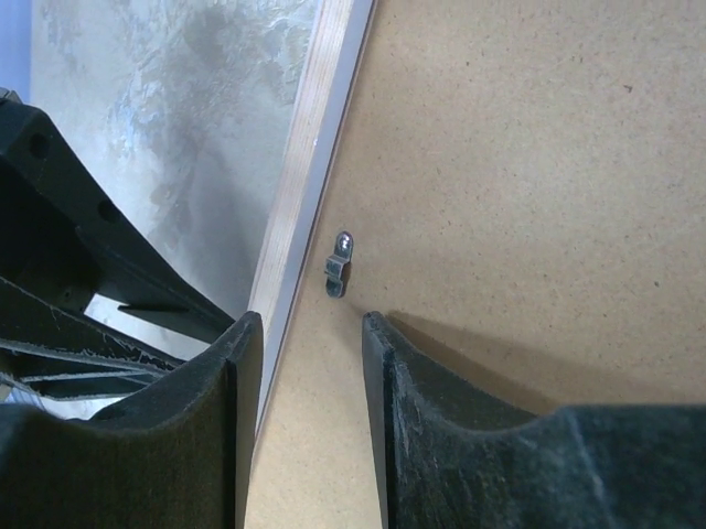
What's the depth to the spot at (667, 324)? 10.5 cm
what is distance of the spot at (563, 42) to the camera 11.2 cm
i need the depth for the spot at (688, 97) 9.9 cm
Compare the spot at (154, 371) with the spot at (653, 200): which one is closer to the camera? the spot at (653, 200)
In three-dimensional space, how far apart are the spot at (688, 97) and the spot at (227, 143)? 16.9 cm
